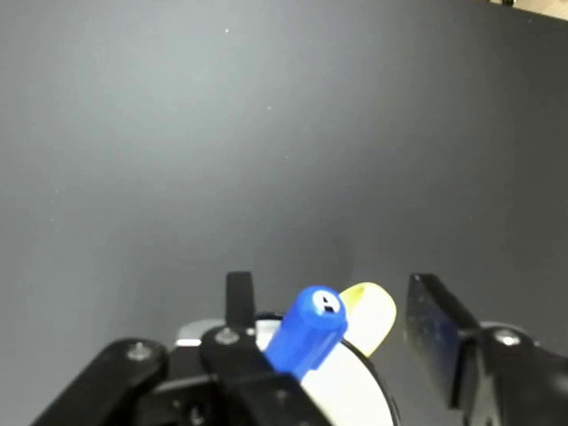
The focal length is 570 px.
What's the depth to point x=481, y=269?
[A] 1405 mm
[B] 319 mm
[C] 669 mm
B
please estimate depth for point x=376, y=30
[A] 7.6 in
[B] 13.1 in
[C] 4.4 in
B
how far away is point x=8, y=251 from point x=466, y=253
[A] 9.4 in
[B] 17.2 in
A
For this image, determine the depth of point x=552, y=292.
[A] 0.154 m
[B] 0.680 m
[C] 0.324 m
C
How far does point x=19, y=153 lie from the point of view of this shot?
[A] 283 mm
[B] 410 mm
A
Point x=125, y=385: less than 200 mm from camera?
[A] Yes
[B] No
A
